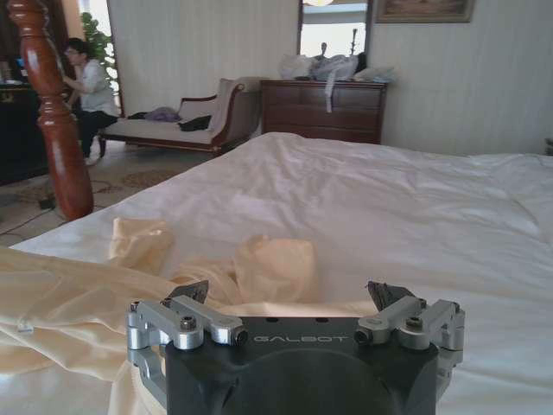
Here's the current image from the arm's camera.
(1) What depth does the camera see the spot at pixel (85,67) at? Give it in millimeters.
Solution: 3479 millimeters
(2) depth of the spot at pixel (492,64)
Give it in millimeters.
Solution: 2988 millimeters
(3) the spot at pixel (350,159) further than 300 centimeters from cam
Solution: No
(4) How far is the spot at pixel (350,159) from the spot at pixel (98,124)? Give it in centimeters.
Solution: 321.1 centimeters
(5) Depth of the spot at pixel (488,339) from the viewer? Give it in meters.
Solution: 0.454 meters
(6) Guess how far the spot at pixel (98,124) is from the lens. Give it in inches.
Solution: 142.7 inches
